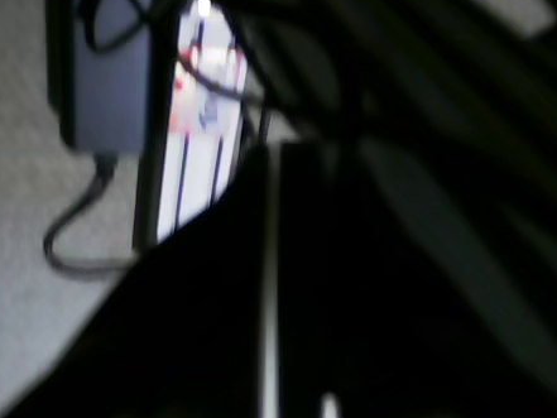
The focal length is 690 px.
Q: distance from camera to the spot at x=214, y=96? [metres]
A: 0.594 metres
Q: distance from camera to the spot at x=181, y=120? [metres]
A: 0.600 metres
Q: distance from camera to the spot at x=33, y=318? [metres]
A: 0.854 metres
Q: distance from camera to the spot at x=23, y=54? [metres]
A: 0.701 metres
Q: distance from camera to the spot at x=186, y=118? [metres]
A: 0.599 metres
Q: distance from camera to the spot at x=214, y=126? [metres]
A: 0.608 metres
